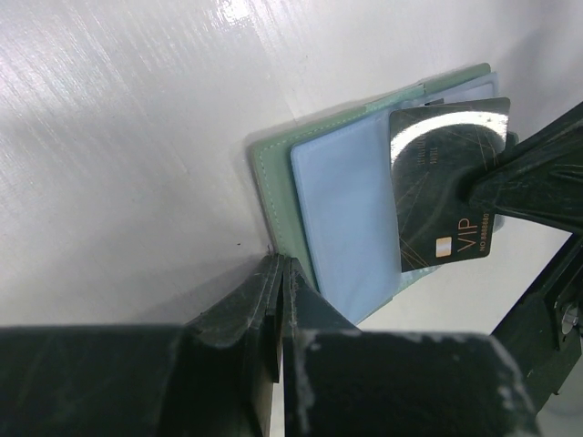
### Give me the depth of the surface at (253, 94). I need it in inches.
5.3

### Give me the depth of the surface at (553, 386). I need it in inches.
13.6

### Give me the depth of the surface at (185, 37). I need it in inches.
4.6

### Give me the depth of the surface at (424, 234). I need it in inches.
7.1

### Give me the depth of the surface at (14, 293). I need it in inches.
4.1

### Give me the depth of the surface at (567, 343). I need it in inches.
13.4

